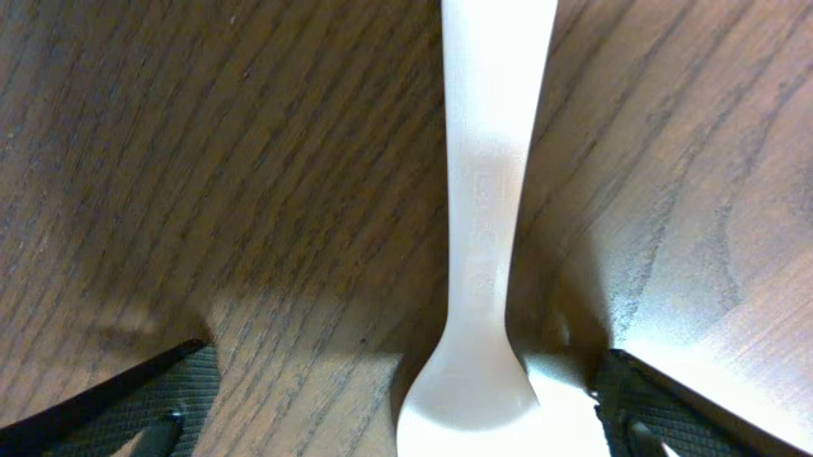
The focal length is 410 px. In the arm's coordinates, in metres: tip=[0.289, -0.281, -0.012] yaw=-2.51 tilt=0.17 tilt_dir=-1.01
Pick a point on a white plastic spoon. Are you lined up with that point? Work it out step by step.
White plastic spoon: pixel (470, 411)
Spot straight below the gripper: (401, 374)
Offset right in the image ≈ 0.014 m
Offset up in the image ≈ -0.006 m
Image right, in the arm's axes = (cos(yaw), sin(yaw)) = (cos(-2.51), sin(-2.51)) = (-0.807, -0.590)
Image up, in the arm's axes = (-sin(yaw), cos(yaw)) = (0.590, -0.807)
Move = offset right * image right + offset up * image up = 0.014 * (-0.807, -0.590) + (-0.006) * (0.590, -0.807) = (-0.015, -0.003) m
Target = tip + move = (0.289, -0.281) + (-0.015, -0.003) = (0.274, -0.284) m
Distance to move = sqrt((-0.015)^2 + (-0.003)^2) = 0.015 m
Lined up (within 0.02 m)? 0.015 < 0.02, so yes
